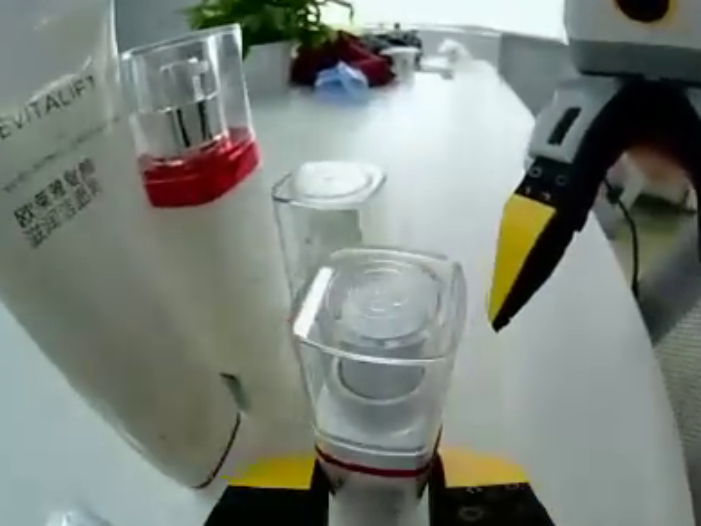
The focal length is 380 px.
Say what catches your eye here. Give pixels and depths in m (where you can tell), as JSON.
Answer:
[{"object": "white tube", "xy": [58, 205], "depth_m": 0.060}, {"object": "clear square cap", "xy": [378, 349]}, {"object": "short clear-capped pump bottle", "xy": [326, 205]}, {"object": "potted plant", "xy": [266, 6], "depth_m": 0.688}, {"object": "red collar", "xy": [194, 150], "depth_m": 0.100}]

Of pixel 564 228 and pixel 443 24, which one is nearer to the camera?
pixel 564 228

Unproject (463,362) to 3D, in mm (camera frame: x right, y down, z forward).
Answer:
(61, 54, 197)

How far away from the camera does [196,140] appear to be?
3.95 inches

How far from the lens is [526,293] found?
127 millimetres

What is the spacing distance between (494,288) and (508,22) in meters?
2.210

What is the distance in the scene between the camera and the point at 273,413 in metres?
0.161

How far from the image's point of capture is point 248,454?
152 millimetres

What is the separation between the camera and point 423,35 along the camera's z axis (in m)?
1.821

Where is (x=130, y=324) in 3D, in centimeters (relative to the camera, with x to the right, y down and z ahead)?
(-5.4, 1.4, 8.3)

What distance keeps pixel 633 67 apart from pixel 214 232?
17.9cm

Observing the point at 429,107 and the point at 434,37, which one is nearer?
the point at 429,107

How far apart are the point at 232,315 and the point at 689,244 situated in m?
0.289

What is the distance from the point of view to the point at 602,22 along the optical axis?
4.23 inches

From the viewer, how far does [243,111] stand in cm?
11.2

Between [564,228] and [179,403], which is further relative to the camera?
[564,228]

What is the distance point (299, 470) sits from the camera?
0.094 metres

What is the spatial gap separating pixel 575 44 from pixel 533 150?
58 millimetres
